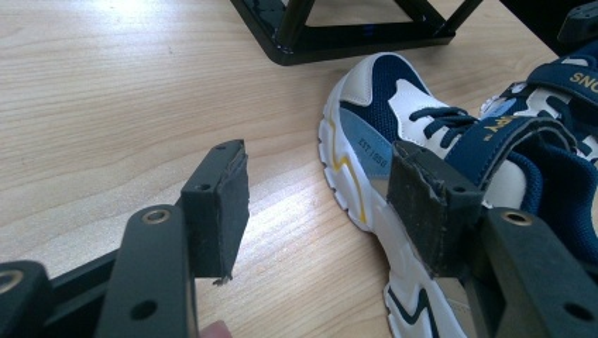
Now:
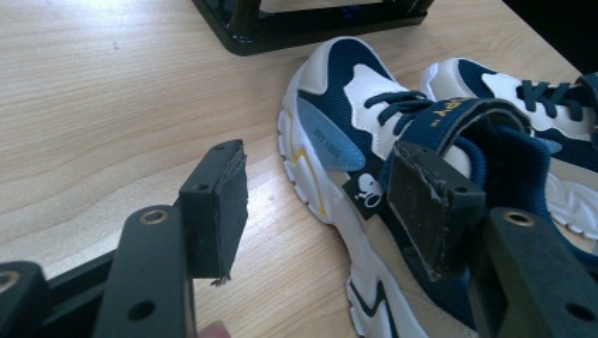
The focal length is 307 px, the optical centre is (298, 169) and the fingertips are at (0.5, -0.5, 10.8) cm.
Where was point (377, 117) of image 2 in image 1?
[423, 130]
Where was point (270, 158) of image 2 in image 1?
[311, 164]
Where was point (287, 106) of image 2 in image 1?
[328, 115]
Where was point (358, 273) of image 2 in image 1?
[398, 281]
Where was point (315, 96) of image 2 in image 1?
[360, 107]
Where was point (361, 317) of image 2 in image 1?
[400, 324]
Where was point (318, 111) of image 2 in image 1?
[363, 122]
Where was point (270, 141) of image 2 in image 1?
[310, 148]
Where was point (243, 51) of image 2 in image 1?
[285, 61]
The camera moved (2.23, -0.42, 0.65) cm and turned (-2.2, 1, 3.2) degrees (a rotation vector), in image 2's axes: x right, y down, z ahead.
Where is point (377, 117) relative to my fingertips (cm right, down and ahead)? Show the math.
Same point in image 1: (423, 130)
Lens distortion: small
Corrected for the turn = (423, 130) rotated by (2.2, -1, -3.2) degrees = (415, 111)
Shift in x = 415 − 377 = 38 px
Pixels from centre = 415 − 298 = 117 px
Depth = (focal length × move right − pixels from centre × move ahead) ÷ shift = (307 × 2.23 − 117 × 0.65) ÷ 38 = (684.61 − 76.05) ÷ 38 = 608.56 ÷ 38 = 16.0 cm
Right of the camera = (x − centre x) × depth ÷ focal length = (377 − 298) × 16.0 ÷ 307 = 4.1 cm
Down from the camera = (y − centre y) × depth ÷ focal length = (117 − 169) × 16.0 ÷ 307 = -2.7 cm
Offset = (right, down, depth) − fingertips = (4.1, -2.7, 16.0) − (0.5, -0.5, 10.8) = (3.6, -2.2, 5.2) cm
If I closed now, would that point be between the fingertips? no
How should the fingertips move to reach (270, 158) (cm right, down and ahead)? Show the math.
Same point in image 1: (311, 164)
Lens distortion: small
Corrected for the turn = (311, 164) rotated by (2.2, -1, -3.2) degrees = (305, 152)
Shift in x = 305 − 270 = 35 px
Pixels from centre = 305 − 298 = 7 px
Depth = (focal length × move right − pixels from centre × move ahead) ÷ shift = (307 × 2.23 − 7 × 0.65) ÷ 35 = (684.61 − 4.55) ÷ 35 = 680.06 ÷ 35 = 19.4 cm
Right of the camera = (x − centre x) × depth ÷ focal length = (270 − 298) × 19.4 ÷ 307 = -1.8 cm
Down from the camera = (y − centre y) × depth ÷ focal length = (158 − 169) × 19.4 ÷ 307 = -0.7 cm
Offset = (right, down, depth) − fingertips = (-1.8, -0.7, 19.4) − (0.5, -0.5, 10.8) = (-2.3, -0.2, 8.6) cm
If I closed now, would that point be between the fingertips? no
